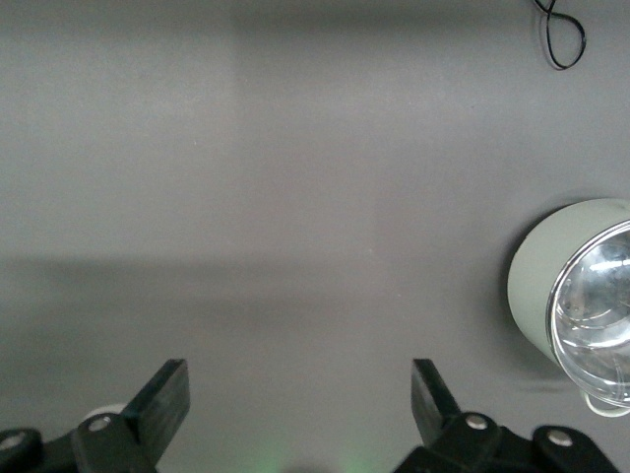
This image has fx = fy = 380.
[request] The surface at (354, 48) — depth? A rough figure will do. Say it as you would aloud.
[reply] fifty-three centimetres
[request] what depth is the surface at (316, 448) at
A rough figure will do. Say it as you would aloud.
[reply] sixty-seven centimetres
[request] Check which of the surface at (64, 408) and the surface at (170, 121) is farther from the camera.
[reply] the surface at (64, 408)
[request] How far does the camera sit from the surface at (580, 352)? A rough figure will do. Say it as you would aloud.
[reply] fifty-one centimetres
[request] Give the 3D distance separating the surface at (64, 408) and the surface at (580, 352). A rough figure will do. Say it as you would aloud.
[reply] eighty-four centimetres
[request] The surface at (194, 291) is how far from the camera? A rough figure will do. Say it as you would aloud.
[reply] sixty-two centimetres
[request] Along the viewing direction, how far away is the surface at (126, 50)? A rough figure will do. Say it as you would aloud.
[reply] fifty-four centimetres
